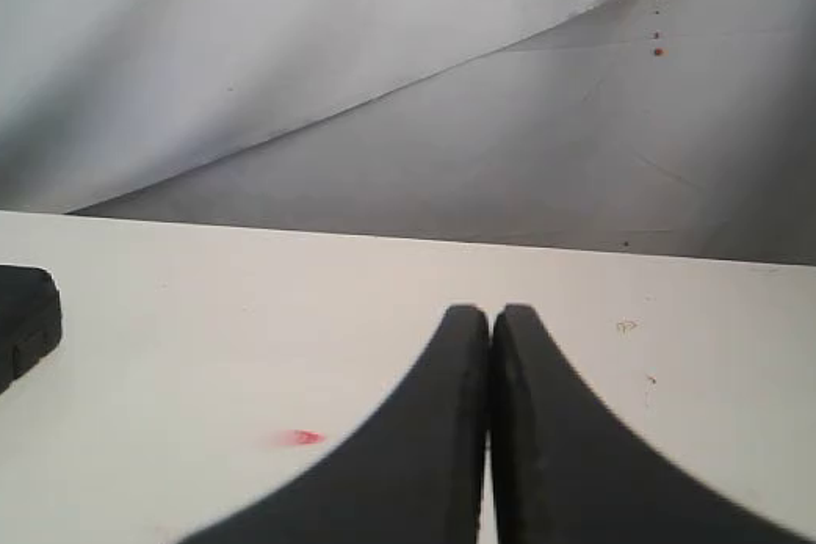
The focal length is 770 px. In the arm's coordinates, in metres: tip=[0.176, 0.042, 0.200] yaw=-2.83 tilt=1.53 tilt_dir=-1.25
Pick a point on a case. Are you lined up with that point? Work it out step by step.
Case: pixel (14, 325)
Going straight down, the gripper lands: below the image
Gap right in the image ≈ -0.274 m
Gap up in the image ≈ 0.303 m
Image right, in the arm's axes = (cos(yaw), sin(yaw)) = (cos(-2.83), sin(-2.83)) = (-0.952, -0.307)
Image up, in the arm's axes = (-sin(yaw), cos(yaw)) = (0.307, -0.952)
Move = gap right · image right + gap up · image up = -0.274 · (-0.952, -0.307) + 0.303 · (0.307, -0.952) = (0.354, -0.204) m
Target = tip + move = (0.176, 0.042) + (0.354, -0.204) = (0.530, -0.162) m
Distance to move = √(0.354² + (-0.204)²) = 0.409 m
Lined up (within 0.02 m)? 0.409 ≥ 0.02, so no
